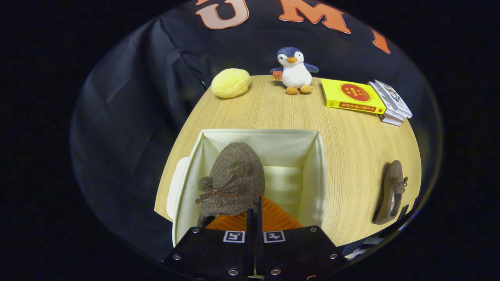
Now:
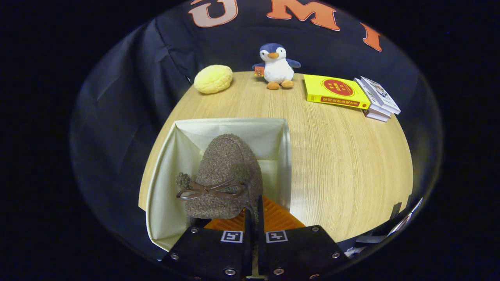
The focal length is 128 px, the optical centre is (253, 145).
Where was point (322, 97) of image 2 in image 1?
[340, 103]
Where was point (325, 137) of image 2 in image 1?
[345, 143]
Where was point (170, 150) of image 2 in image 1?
[198, 158]
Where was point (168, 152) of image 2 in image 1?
[196, 159]
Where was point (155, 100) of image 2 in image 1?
[170, 104]
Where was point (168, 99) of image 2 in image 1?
[183, 103]
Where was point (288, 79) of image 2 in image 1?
[306, 84]
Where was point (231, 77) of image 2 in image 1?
[249, 81]
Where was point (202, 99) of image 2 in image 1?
[221, 103]
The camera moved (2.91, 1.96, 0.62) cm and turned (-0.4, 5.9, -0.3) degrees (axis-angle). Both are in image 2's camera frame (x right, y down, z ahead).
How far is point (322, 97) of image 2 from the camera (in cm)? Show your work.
Same point in image 1: (340, 103)
Lens distortion: too large to triangulate
Estimated depth ≈ 38.2 cm
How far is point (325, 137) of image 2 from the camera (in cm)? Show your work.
Same point in image 1: (345, 143)
Lens distortion: too large to triangulate
Estimated depth ≈ 33.9 cm
